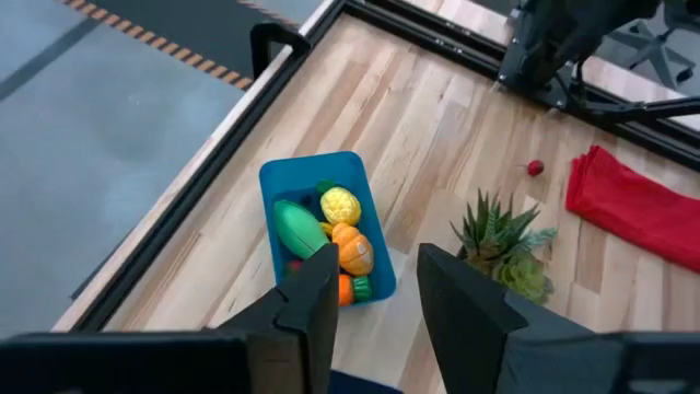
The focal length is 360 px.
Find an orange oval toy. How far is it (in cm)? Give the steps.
Pixel: (356, 253)
Edges: (346, 224), (361, 274)
Size in pixels = √((361 - 346)² + (274 - 224)²) = 52 px
Actual size ≈ 6.1 cm
Distance from the camera = focal length · actual size / size in pixels = 360 · 6.1 / 52 = 42.2 cm
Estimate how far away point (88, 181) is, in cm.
133.4
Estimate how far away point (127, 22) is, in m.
1.712
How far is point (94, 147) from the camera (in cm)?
140.0
